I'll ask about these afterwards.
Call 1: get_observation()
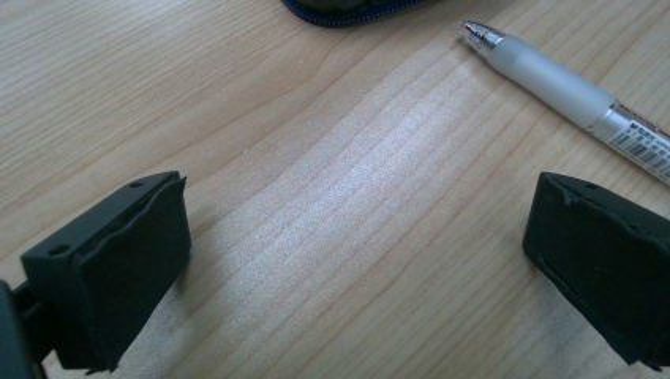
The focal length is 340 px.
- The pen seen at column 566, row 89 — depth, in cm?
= 11
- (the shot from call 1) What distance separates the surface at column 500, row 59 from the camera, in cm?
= 12
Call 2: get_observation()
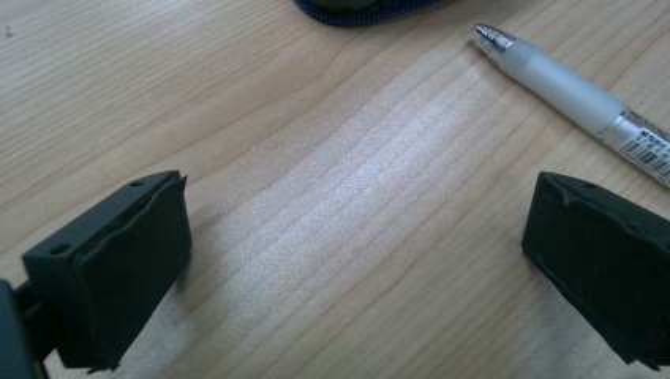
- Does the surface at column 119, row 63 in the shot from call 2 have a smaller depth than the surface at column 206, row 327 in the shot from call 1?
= No
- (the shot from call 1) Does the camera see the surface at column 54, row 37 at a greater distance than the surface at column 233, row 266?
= Yes
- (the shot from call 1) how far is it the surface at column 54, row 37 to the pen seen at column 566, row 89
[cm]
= 18
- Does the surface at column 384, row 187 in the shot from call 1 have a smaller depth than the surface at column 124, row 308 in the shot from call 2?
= No
